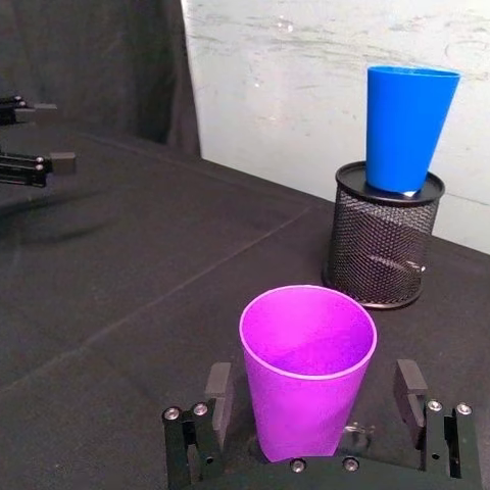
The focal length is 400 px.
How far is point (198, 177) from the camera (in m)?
0.574
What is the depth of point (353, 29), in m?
0.691
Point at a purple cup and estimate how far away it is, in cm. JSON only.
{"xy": [308, 337], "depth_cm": 22.3}
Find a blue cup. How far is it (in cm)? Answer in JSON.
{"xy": [408, 101], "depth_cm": 26.0}
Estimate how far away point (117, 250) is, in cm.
38.9
